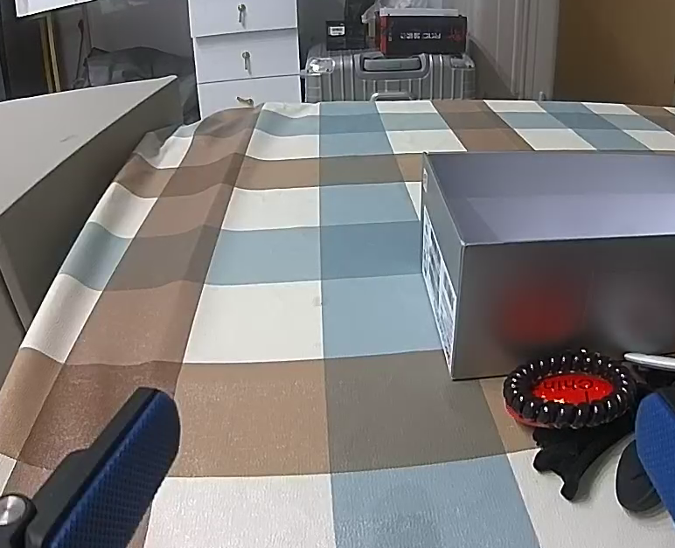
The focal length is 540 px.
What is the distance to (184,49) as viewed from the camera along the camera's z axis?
76.31 inches

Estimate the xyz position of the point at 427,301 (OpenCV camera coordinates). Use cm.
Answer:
(4.5, 1.4, 26.7)

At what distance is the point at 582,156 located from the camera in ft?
0.860

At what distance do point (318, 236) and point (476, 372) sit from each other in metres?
0.147

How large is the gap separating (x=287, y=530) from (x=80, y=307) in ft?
0.576

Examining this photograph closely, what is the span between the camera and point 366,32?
144.1 centimetres

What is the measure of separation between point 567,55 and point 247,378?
2241 mm

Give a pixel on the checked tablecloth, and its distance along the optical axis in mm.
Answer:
(275, 258), 310 mm

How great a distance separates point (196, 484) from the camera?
178 mm

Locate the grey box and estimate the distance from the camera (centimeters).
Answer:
[616, 293], 19.5 centimeters

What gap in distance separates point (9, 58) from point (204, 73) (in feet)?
2.393

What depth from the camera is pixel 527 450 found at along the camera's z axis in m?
0.181

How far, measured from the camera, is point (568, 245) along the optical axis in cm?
18.4

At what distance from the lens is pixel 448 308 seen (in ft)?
0.701

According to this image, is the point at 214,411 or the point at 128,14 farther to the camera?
the point at 128,14

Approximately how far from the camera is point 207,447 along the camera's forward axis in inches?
7.62

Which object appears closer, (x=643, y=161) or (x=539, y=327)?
(x=539, y=327)

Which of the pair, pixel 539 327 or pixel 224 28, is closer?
pixel 539 327

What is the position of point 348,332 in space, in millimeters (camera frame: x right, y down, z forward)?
(5, 27, 249)
